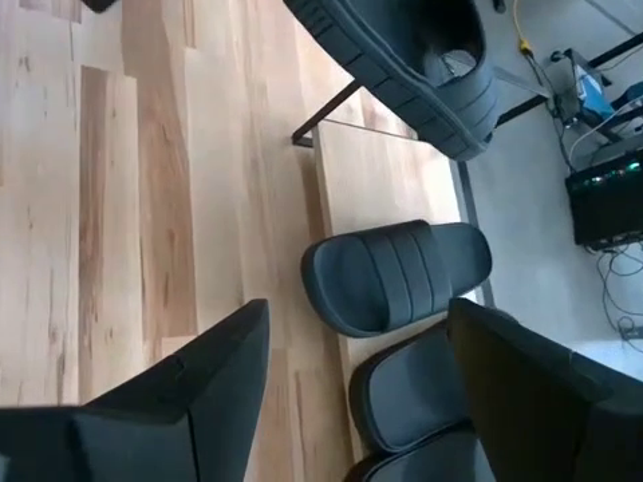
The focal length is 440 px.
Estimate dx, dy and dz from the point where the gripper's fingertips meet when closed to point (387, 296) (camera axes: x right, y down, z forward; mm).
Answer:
(44, 27, 252)

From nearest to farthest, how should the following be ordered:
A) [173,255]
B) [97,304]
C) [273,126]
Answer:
[97,304], [173,255], [273,126]

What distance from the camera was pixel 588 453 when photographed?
5.8cm

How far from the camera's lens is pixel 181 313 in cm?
35.6

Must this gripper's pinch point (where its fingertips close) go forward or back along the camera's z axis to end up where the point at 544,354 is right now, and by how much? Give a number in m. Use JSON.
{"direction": "back", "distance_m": 0.035}

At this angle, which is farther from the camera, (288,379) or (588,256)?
(588,256)

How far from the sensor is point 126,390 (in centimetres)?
6.3

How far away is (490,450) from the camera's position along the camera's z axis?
0.085m

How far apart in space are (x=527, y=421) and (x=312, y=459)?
14.24 inches

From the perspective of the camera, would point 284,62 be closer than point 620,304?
Yes

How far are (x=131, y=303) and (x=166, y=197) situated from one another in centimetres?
9.5

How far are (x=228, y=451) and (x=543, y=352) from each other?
0.186 ft

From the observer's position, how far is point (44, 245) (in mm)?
313

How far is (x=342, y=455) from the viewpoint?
1.338ft

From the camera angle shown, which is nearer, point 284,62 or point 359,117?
point 284,62

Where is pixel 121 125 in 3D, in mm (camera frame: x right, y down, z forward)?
(-170, -98, 367)

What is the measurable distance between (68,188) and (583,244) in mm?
2902

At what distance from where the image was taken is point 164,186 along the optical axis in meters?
0.374

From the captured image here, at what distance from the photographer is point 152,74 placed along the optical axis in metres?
0.395

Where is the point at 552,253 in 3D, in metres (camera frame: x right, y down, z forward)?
(1.312, 0.072, 2.451)

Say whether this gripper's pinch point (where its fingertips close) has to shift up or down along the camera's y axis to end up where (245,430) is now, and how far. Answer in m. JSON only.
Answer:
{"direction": "down", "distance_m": 0.018}

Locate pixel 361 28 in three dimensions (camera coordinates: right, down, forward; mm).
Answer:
(20, -107, 218)

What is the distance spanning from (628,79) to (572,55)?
2.604 ft

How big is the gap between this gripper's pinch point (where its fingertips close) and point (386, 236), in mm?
275

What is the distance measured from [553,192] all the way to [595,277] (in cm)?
59.8

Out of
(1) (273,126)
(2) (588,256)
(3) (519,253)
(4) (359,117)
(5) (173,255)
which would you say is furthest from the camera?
(2) (588,256)

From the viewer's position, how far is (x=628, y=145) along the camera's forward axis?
104.16 inches
